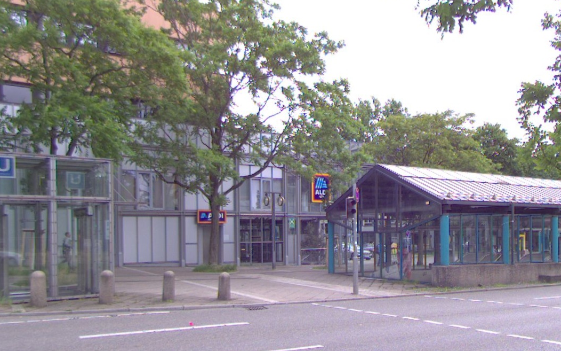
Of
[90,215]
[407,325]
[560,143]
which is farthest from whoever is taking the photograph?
[90,215]

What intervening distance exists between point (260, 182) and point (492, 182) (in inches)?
591

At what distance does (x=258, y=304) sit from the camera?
44.1ft

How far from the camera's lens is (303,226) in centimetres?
3981

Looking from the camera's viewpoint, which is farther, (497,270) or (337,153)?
(337,153)

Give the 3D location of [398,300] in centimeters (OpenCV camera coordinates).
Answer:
(306, 312, 1326)

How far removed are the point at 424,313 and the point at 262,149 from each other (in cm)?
1892

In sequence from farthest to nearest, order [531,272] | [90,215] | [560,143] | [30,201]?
[531,272] → [30,201] → [90,215] → [560,143]

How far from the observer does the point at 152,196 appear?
29.9 m

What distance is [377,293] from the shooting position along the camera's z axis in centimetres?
1552

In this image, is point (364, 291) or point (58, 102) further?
point (58, 102)

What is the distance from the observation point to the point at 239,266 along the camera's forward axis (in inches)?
1028

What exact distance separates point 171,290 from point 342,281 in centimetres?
658

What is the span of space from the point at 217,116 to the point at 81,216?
10.6 metres

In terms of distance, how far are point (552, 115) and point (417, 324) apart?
5481 mm

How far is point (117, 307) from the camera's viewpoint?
12564mm

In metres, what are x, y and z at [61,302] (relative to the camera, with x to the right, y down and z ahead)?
(-5.14, 2.89, 12.86)

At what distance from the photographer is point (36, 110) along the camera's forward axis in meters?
17.4

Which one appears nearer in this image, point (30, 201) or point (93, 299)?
point (93, 299)

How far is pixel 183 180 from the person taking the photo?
27.0m

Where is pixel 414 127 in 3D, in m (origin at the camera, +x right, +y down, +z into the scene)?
(8.83, -3.02, 34.40)

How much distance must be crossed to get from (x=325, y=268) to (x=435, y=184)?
22.8 ft

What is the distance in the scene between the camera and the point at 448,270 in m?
17.6
